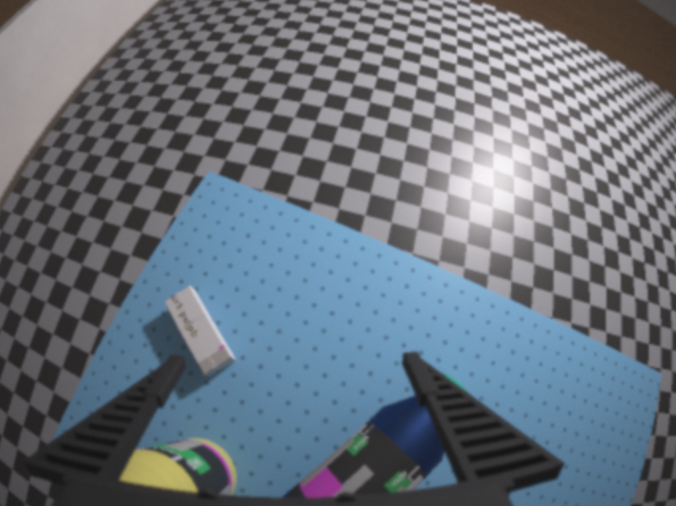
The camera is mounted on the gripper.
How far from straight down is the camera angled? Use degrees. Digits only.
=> 24
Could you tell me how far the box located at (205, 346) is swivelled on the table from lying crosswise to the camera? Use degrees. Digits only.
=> 54
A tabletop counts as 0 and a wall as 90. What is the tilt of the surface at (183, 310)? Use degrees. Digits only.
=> 0
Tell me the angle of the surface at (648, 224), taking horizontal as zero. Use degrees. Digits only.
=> 0
